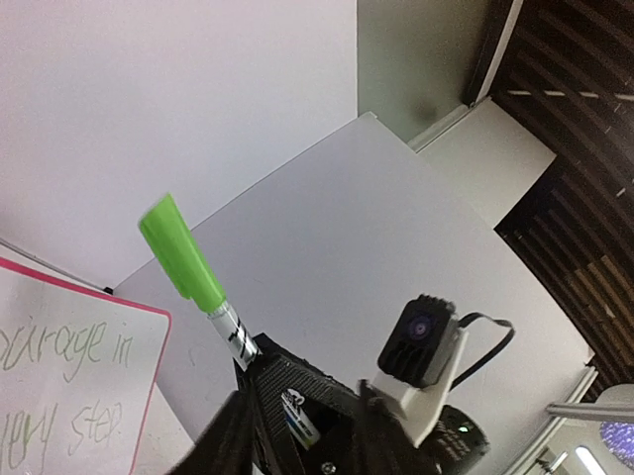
Q1. Pick the nearer of the spot at pixel (513, 200) and the spot at pixel (406, 293).
A1. the spot at pixel (406, 293)

Q2. What's the depth of the spot at pixel (512, 149) in this frame?
A2. 5.1 feet

Q3. Determine whether the spot at pixel (454, 315) is located at a distance greater than 1.3 feet from the camera.
A3. no

Q4. Which one is more in the foreground, the spot at pixel (502, 44) or the spot at pixel (338, 230)?
A4. the spot at pixel (338, 230)

Q5. 7.4 feet — is the spot at pixel (558, 135) closer than that to the camera?
A5. yes

